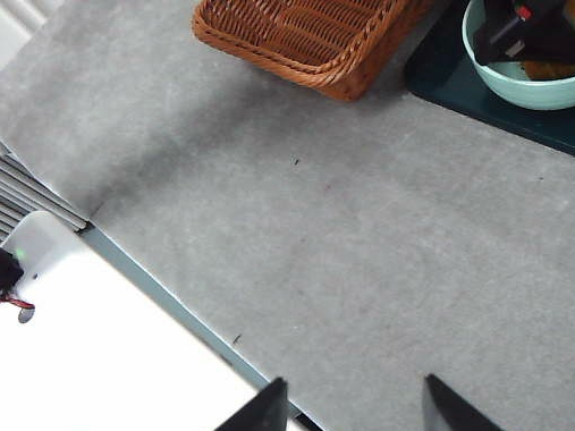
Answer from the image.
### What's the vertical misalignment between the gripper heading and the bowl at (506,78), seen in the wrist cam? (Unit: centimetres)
6.8 cm up.

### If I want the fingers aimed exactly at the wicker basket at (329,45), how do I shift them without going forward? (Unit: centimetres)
Move 2.1 cm to the left and 9.4 cm up.

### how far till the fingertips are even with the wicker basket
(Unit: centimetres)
40.1 cm along the approach axis.

